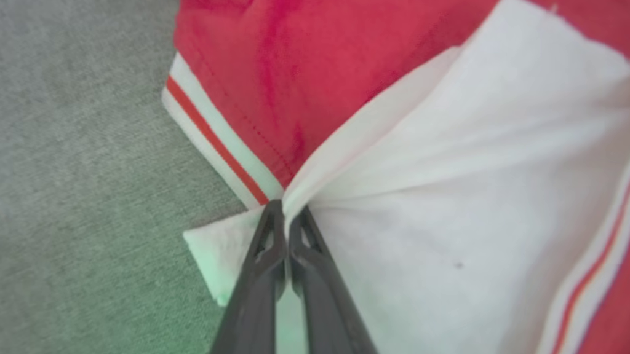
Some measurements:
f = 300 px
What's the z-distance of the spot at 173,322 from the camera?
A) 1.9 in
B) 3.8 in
B
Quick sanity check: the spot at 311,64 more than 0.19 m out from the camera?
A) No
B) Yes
A
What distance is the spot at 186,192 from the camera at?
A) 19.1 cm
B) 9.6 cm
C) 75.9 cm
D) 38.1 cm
B
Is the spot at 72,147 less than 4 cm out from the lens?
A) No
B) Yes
A
